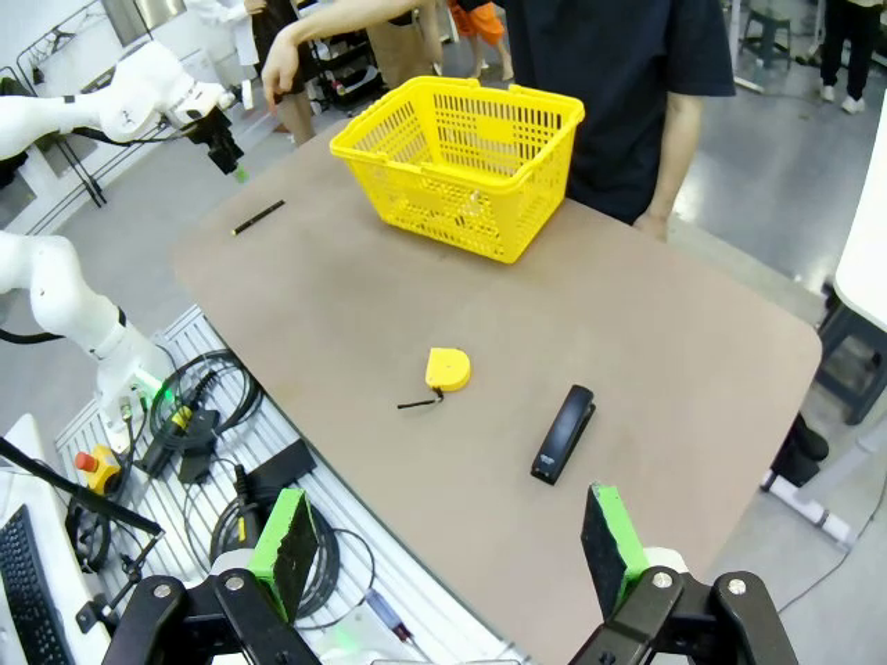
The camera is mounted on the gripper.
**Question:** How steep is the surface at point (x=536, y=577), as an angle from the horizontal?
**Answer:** 0°.

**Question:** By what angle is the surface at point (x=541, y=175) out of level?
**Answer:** 79°.

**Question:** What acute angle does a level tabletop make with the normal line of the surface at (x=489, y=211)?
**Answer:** 7°.

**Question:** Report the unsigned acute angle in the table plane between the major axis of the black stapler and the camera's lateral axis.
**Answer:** 55°.

